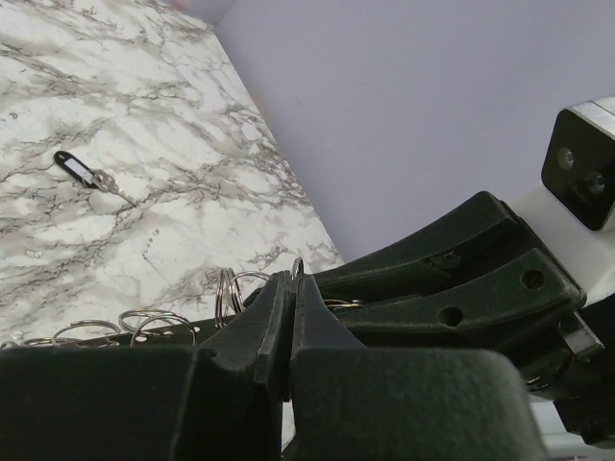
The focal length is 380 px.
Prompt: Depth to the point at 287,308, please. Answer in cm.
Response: 12.1cm

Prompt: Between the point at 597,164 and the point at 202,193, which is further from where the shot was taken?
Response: The point at 202,193

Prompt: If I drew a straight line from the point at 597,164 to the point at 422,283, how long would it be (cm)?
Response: 8.3cm

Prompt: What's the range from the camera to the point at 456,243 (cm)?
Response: 16.4cm

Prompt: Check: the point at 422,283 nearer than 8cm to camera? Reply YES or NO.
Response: NO

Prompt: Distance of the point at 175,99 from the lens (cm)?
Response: 55.9cm

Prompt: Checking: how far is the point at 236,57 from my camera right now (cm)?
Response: 79.3cm

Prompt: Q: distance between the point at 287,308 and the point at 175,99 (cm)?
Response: 53.0cm

